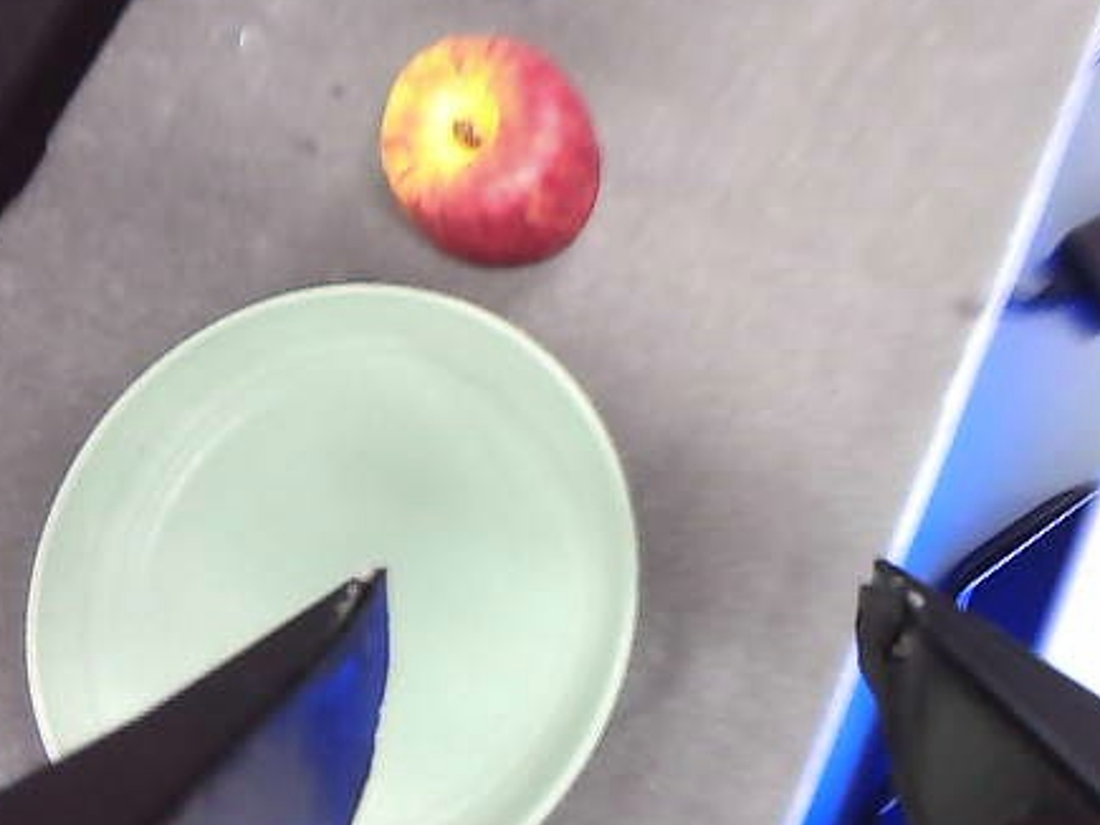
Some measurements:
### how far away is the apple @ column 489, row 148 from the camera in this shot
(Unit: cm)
35.7 cm, roughly.

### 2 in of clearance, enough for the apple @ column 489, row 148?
Nope

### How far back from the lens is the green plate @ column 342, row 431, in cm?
Roughly 39.8 cm.

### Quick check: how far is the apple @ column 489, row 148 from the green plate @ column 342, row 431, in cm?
It comes to 11.4 cm.

